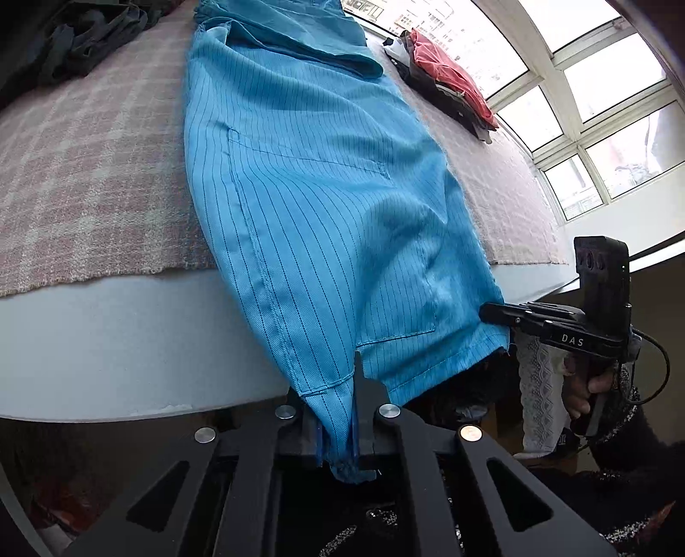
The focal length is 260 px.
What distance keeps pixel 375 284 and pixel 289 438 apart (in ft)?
0.321

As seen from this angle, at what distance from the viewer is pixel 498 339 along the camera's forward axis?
18.9 cm

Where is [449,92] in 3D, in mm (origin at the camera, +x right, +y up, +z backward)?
(207, 367, -361)

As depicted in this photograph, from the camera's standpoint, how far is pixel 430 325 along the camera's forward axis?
0.538 feet

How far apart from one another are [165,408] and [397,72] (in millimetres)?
554

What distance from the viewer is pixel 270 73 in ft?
0.513

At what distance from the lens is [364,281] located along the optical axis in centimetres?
13.3

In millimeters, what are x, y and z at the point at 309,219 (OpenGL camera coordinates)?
(-13, 32, -118)

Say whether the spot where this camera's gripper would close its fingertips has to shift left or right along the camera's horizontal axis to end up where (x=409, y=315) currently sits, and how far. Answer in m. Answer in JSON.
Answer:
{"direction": "right", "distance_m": 0.043}

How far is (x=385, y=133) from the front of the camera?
0.200 m

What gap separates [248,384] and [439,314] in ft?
0.417

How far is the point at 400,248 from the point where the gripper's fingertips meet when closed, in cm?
8.0

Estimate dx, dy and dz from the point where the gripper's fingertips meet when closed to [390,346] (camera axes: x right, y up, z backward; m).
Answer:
(0.029, 0.002, -0.015)

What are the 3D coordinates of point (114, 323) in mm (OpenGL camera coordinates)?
(-108, -17, -92)

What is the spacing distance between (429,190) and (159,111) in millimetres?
228

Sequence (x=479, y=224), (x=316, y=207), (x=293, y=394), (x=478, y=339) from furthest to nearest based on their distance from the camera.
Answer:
(x=479, y=224) → (x=478, y=339) → (x=316, y=207) → (x=293, y=394)

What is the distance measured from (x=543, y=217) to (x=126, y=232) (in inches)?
35.59

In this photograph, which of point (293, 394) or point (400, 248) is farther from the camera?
point (400, 248)

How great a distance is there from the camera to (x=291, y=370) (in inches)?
3.45

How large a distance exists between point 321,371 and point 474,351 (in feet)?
0.469

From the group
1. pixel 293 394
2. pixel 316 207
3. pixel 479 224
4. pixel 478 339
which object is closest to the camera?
pixel 293 394

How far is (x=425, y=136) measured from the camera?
0.237 m

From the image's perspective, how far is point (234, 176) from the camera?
11.9 cm

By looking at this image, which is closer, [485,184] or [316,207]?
[316,207]

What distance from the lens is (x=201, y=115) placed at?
0.122m

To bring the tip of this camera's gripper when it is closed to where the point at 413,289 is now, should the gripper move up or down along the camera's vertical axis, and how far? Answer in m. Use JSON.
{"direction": "up", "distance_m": 0.034}

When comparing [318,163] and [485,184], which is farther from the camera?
[485,184]
